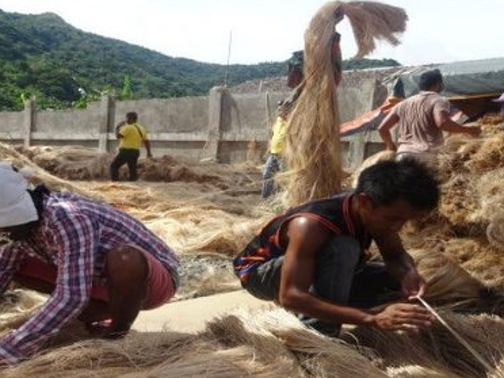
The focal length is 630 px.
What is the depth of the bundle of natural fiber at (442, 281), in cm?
316.8
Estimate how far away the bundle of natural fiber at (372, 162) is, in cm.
493.4
